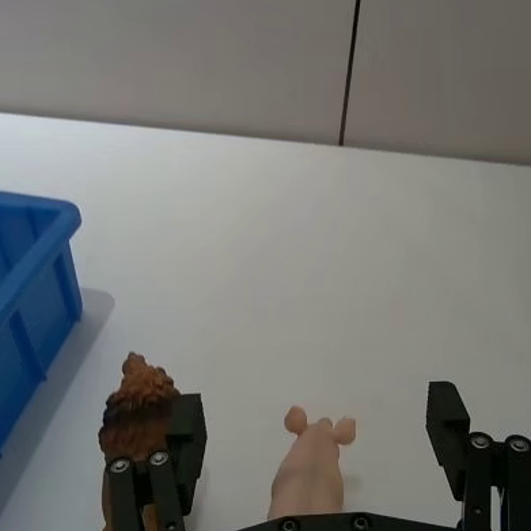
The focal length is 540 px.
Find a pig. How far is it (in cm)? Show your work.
Position in the image: (307, 484)
Edges: (283, 462), (339, 473)
Span in the image = √((339 - 283)² + (473 - 462)²) = 57 px
Physical span ≈ 2.3 cm
Depth = focal length · physical span / span in the image = 540 · 2.3 / 57 = 21.8 cm
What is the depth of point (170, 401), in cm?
20.7
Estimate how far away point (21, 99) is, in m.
0.538
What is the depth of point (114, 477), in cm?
14.4
